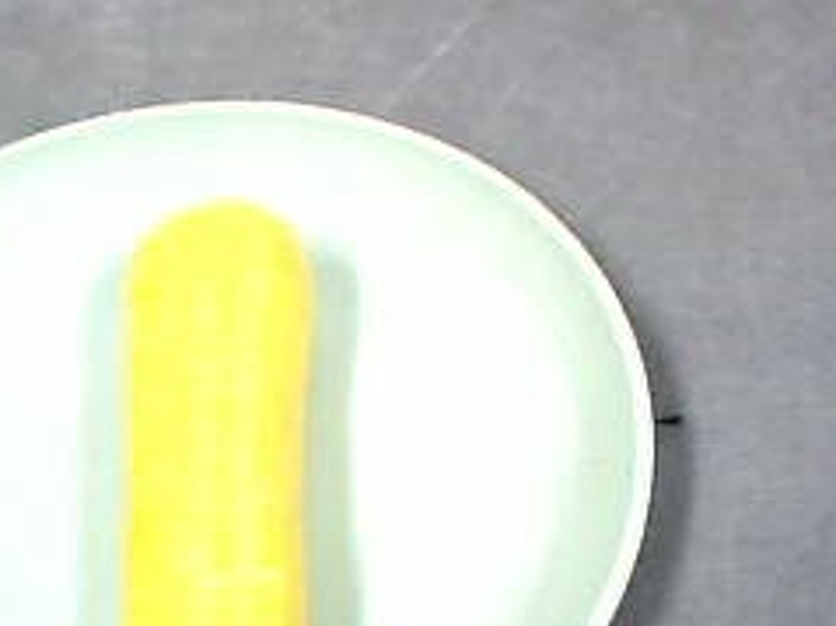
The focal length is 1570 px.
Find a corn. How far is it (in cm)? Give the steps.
Position in the image: (218, 278)
Edge pixels: (128, 492), (303, 494)
Span in the image = √((303 - 128)² + (494 - 492)²) = 175 px
Physical span ≈ 3.4 cm
Distance from the camera = focal length · physical span / span in the image = 1570 · 3.4 / 175 = 30.5 cm
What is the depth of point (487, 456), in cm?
33.2
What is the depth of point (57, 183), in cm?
37.9
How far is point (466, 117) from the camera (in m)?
0.404
